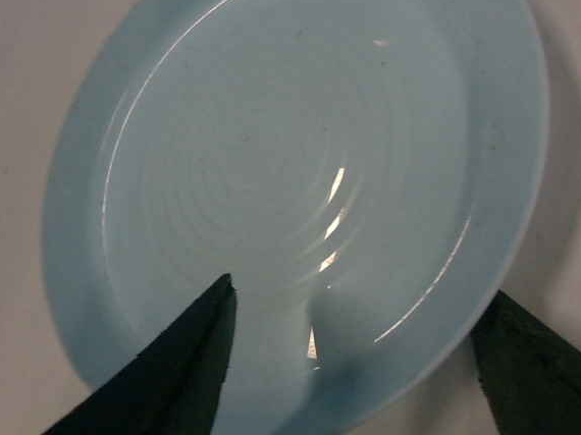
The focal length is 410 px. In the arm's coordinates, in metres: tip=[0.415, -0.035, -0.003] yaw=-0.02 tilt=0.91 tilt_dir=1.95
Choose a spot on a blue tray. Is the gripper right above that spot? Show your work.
Blue tray: at (297, 170)
Where the gripper would land: (369, 296)
Error right in the image ≈ -0.023 m
Error up in the image ≈ 0.041 m
Image right, in the arm's axes = (cos(yaw), sin(yaw)) = (cos(-0.02), sin(-0.02)) = (1.000, -0.020)
Image up, in the arm's axes = (-sin(yaw), cos(yaw)) = (0.020, 1.000)
Move = error right × image right + error up × image up = -0.023 × (1.000, -0.020) + 0.041 × (0.020, 1.000) = (-0.022, 0.041) m
New position = tip + move = (0.415, -0.035) + (-0.022, 0.041) = (0.393, 0.006) m
Distance to move = √((-0.022)² + 0.041²) = 0.047 m
Lined up (within 0.02 m)? 0.047 ≥ 0.02, so no
